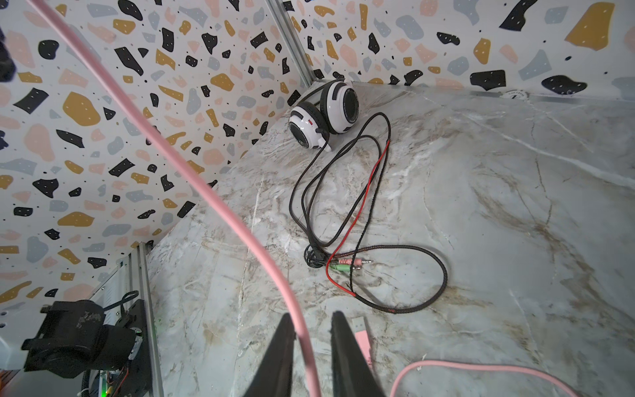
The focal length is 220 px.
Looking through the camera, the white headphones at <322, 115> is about 0.47 meters away.
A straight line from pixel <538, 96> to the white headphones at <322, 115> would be 0.37 meters long.
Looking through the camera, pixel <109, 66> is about 0.51 meters away.
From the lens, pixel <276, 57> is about 0.71 meters away.
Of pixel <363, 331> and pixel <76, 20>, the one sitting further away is pixel <76, 20>.
